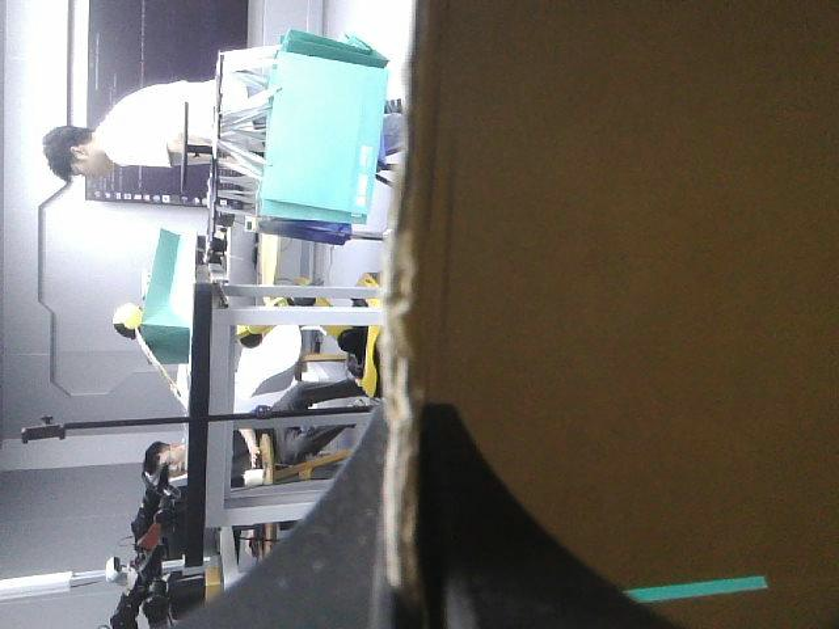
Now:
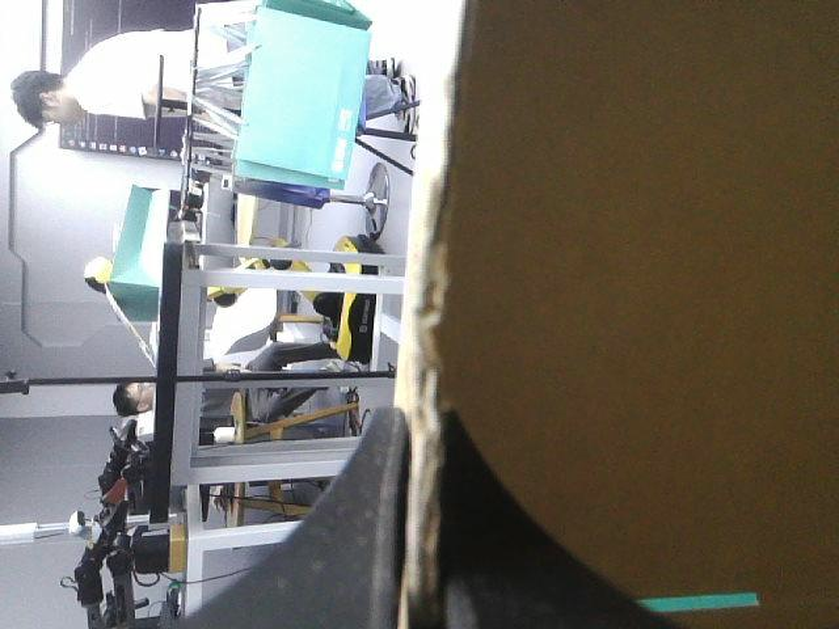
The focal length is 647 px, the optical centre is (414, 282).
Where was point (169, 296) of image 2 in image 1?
[200, 335]
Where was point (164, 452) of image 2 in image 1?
[197, 494]
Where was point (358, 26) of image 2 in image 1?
[375, 65]
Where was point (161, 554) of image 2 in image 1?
[197, 599]
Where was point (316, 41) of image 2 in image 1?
[335, 81]
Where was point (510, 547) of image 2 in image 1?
on the gripper
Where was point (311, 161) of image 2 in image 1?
[333, 198]
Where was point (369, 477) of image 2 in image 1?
on the gripper
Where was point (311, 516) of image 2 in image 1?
on the gripper
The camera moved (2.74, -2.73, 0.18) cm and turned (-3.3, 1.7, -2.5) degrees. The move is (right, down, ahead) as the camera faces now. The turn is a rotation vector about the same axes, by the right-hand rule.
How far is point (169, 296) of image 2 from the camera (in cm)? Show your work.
Same point in image 1: (200, 335)
Lens distortion: small
With the camera's turn undone = (200, 335) rotated by (3.3, -1.7, 2.5) degrees = (178, 288)
Parallax in x = 178 - 169 = 9 px, too small to triangulate
Depth ~ 257.2 cm
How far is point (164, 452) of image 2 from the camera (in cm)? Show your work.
Same point in image 1: (197, 494)
Lens distortion: small
With the camera's turn undone = (197, 494) rotated by (3.3, -1.7, 2.5) degrees = (171, 446)
Parallax in x = 171 - 164 = 7 px, too small to triangulate
Depth ~ 267.7 cm
